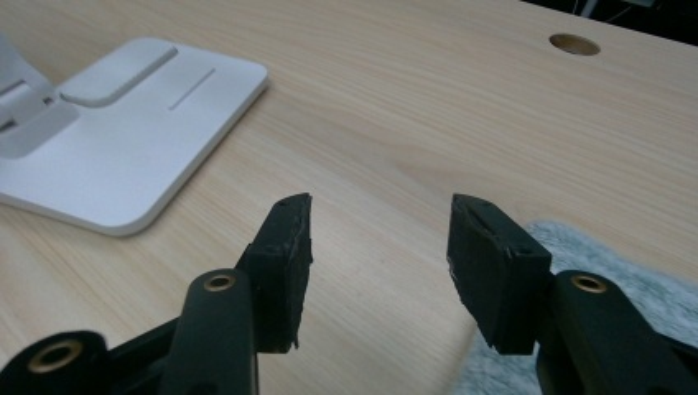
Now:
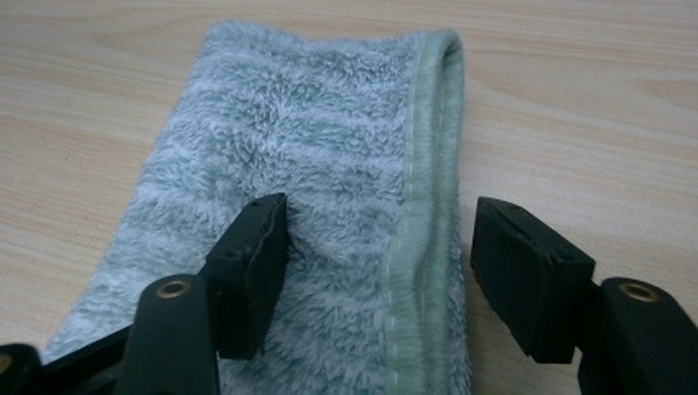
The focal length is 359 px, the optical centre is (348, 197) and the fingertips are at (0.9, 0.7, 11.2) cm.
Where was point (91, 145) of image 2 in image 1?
[401, 258]
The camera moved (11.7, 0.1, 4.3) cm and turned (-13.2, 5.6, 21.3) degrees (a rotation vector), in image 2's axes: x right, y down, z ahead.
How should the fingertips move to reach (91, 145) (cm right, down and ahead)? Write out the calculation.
Same point in image 1: (401, 258)
Lens distortion: small
Corrected for the turn = (401, 258) rotated by (13.2, -5.6, -21.3) degrees = (369, 160)
Disparity in x = 369 - 91 = 278 px
Pixels from centre = 369 - 348 = 21 px
Depth = (focal length * move right - pixels from centre * move ahead) / disparity = (359 * 11.7 - 21 * 4.3) / 278 = (4200.3 - 90.3) / 278 = 4110 / 278 = 14.8 cm
Right of the camera = (x - centre x) * depth / focal length = (91 - 348) * 14.8 / 359 = -10.6 cm
Down from the camera = (y - centre y) * depth / focal length = (145 - 197) * 14.8 / 359 = -2.1 cm
Offset = (right, down, depth) - fingertips = (-10.6, -2.1, 14.8) - (0.9, 0.7, 11.2) = (-11.5, -2.8, 3.6) cm
Would closing now pinch that exact spot? no
